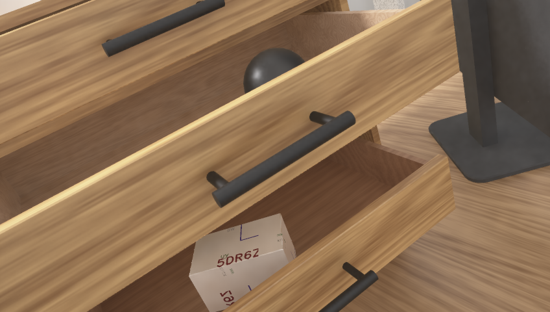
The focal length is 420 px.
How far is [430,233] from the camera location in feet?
1.955

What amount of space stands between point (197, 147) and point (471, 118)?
23.87 inches

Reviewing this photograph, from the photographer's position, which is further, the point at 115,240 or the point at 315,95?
the point at 315,95

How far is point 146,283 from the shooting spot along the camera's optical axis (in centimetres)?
54.6

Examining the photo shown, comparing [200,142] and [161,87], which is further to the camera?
[161,87]

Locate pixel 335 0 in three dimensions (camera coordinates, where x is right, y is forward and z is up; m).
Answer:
(0.070, 0.478, 0.178)

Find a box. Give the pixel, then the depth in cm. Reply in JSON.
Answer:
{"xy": [239, 260], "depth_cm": 43.0}

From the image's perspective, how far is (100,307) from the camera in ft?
1.742

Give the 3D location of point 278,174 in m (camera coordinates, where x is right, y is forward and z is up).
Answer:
(0.003, 0.305, -0.014)

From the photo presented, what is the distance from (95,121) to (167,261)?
214mm

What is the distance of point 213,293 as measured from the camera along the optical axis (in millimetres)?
448

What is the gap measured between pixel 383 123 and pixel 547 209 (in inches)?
15.79

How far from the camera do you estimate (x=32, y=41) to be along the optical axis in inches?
12.85

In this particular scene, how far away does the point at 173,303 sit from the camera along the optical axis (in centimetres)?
49.6

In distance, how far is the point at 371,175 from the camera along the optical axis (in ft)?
1.894

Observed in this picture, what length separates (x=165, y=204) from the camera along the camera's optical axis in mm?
267

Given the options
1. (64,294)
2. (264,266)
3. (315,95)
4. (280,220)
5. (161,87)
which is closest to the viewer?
(64,294)
